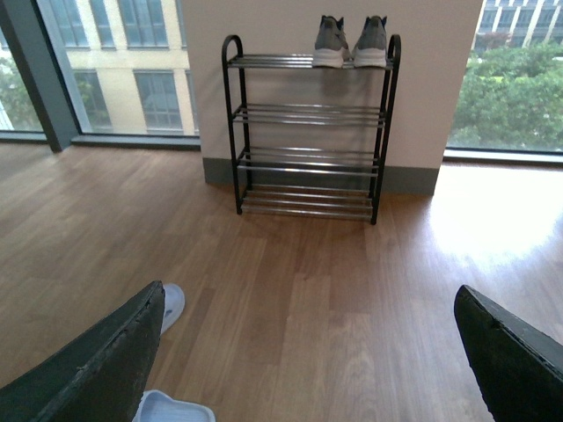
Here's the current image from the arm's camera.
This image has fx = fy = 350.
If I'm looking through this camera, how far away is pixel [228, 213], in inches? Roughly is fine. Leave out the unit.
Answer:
50
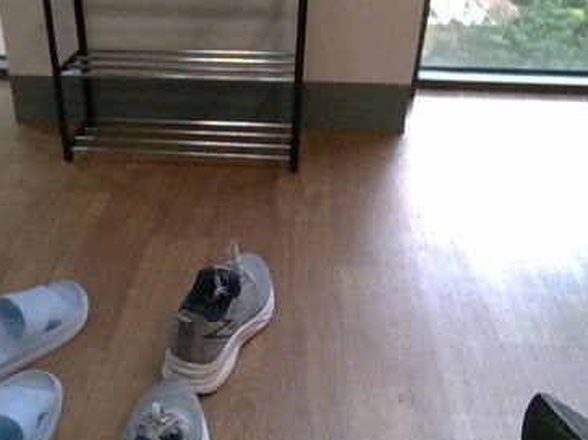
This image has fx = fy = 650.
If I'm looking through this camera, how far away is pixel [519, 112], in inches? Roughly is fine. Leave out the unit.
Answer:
71
